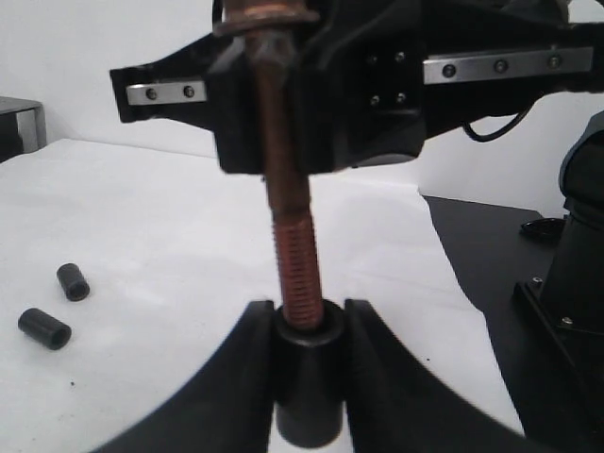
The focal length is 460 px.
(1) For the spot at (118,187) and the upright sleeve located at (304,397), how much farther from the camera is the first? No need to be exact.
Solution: Roughly 50 cm.
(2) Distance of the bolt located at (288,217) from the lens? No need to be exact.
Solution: Roughly 9 cm.
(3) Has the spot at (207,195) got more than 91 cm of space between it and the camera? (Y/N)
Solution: N.
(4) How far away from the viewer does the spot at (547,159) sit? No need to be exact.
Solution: Roughly 69 cm.
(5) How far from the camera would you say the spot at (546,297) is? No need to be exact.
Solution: Roughly 41 cm.
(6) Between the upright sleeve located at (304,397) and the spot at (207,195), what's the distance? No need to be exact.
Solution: Roughly 53 cm.
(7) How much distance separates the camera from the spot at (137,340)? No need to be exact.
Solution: Roughly 33 cm.
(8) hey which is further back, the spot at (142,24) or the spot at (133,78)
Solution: The spot at (142,24).
